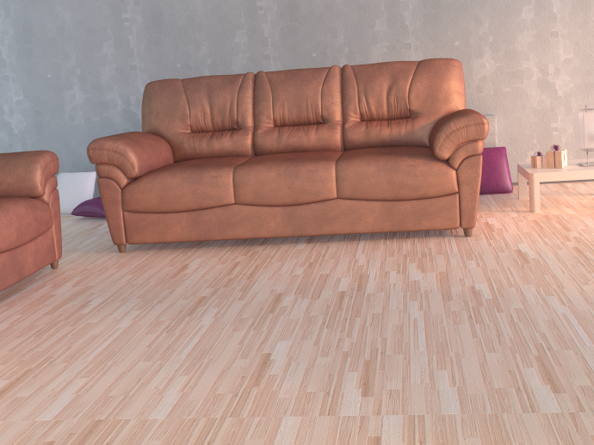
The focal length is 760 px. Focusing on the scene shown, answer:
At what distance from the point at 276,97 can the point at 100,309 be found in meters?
2.01

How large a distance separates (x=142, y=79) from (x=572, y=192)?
3274mm

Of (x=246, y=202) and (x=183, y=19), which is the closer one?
(x=246, y=202)

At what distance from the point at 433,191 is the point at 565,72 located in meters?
2.11

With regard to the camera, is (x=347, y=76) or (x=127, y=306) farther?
(x=347, y=76)

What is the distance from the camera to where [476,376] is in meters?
2.23

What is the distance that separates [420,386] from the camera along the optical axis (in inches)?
86.3

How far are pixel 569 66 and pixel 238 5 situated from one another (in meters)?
2.47

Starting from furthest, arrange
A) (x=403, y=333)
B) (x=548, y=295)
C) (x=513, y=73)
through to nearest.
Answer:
(x=513, y=73) → (x=548, y=295) → (x=403, y=333)

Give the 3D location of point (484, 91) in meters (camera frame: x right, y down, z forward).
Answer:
(1.37, -0.96, 5.54)

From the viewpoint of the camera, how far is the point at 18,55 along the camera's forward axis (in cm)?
598

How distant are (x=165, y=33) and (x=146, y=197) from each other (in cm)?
206

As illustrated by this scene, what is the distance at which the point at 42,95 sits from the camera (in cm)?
602

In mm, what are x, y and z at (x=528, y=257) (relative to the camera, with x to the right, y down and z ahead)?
(1066, 162, 3518)

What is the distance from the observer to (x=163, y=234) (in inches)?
167

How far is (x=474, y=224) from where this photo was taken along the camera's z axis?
4005mm

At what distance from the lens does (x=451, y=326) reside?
8.77 feet

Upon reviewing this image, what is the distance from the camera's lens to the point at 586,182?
5.49 m

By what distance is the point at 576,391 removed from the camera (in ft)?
6.83

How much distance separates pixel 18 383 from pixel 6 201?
1.39 metres

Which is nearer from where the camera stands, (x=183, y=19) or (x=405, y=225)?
(x=405, y=225)

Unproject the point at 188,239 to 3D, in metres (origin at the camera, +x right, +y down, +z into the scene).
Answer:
(-0.60, 0.09, 4.24)

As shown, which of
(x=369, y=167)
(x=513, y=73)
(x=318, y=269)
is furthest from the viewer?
(x=513, y=73)
